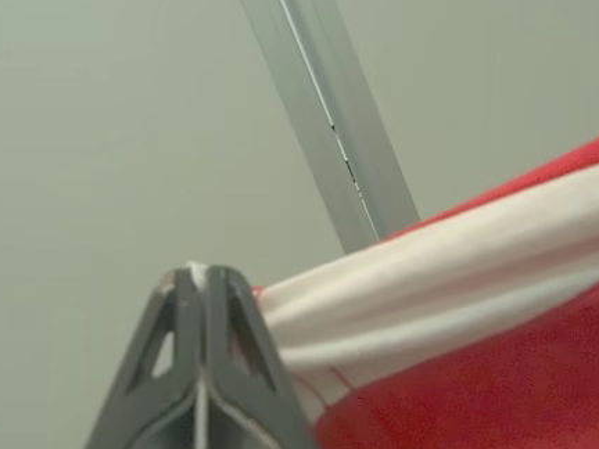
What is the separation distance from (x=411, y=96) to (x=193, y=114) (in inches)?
7.50

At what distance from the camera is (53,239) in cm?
52.9

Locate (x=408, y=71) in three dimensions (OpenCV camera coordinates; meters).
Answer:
(0.091, -0.132, 0.614)

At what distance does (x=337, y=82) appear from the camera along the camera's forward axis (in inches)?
23.74

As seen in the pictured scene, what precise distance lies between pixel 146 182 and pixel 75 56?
119 millimetres

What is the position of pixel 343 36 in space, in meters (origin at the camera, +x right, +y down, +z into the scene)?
(0.035, -0.161, 0.602)

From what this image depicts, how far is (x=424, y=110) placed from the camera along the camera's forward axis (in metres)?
0.619

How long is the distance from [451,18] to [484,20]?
31 mm

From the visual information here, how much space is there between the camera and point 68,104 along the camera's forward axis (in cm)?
53.7

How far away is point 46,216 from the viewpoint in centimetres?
52.9

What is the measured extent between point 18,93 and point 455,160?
1.244 ft

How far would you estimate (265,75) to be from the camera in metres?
0.586

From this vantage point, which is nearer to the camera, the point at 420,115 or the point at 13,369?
the point at 13,369

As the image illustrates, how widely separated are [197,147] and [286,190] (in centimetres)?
8.5

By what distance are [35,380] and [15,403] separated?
2.4 centimetres

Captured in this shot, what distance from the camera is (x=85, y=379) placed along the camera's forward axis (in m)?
0.520

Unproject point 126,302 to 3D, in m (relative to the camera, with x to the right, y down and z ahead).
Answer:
(-0.142, 0.065, 0.543)

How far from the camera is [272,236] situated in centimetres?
58.0

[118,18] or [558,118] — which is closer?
[118,18]

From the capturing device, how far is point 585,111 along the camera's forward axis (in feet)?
2.163
